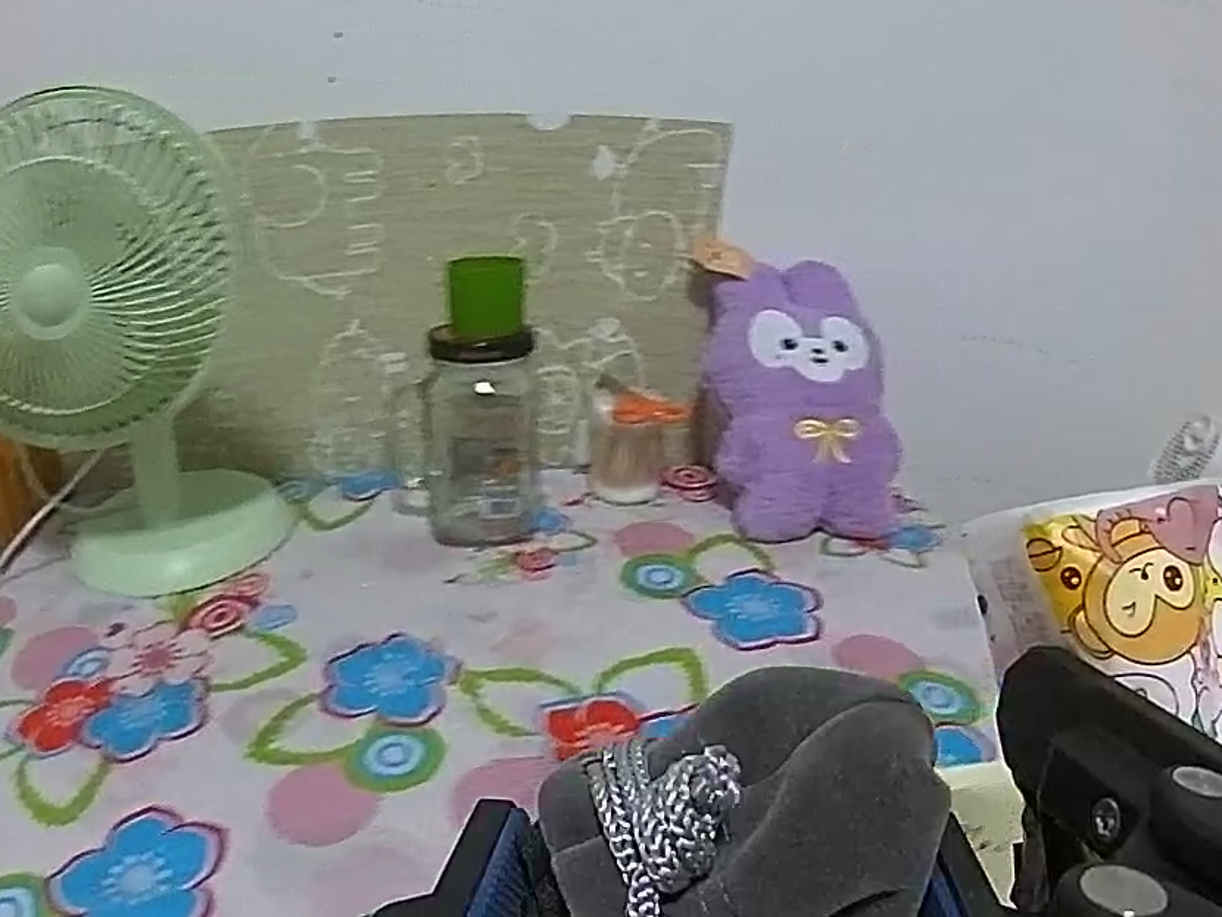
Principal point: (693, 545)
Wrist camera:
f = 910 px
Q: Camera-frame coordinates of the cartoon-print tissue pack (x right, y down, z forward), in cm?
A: (6.3, 0.0, 11.6)
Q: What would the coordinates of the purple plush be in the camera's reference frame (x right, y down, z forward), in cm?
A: (6.9, -9.3, 61.7)
